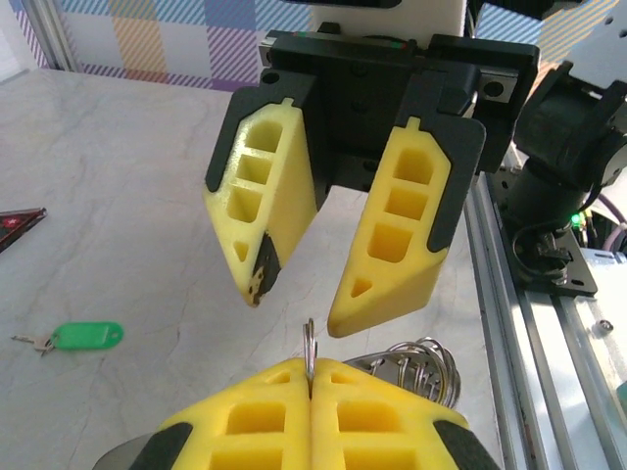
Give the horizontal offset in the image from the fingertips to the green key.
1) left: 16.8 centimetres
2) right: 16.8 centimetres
1
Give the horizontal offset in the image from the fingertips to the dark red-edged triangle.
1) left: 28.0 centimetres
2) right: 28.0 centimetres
1
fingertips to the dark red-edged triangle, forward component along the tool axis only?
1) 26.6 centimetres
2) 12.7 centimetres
1
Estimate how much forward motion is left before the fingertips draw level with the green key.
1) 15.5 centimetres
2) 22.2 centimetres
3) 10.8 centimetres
1
